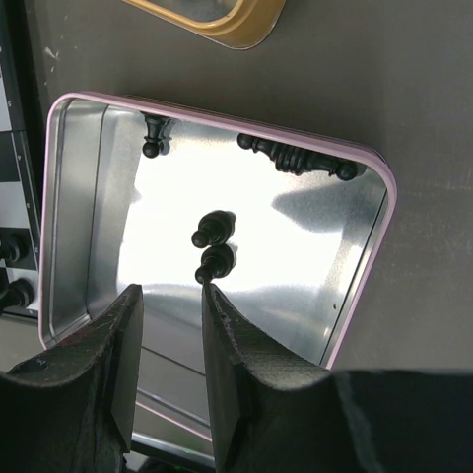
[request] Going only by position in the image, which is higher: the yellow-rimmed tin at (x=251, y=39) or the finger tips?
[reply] The yellow-rimmed tin at (x=251, y=39).
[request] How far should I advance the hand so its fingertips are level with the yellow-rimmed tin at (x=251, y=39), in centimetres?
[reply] About 12.9 centimetres.
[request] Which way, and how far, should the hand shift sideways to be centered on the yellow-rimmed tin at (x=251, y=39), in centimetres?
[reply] 4.1 centimetres right.
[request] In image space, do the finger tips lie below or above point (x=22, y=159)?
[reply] Below.
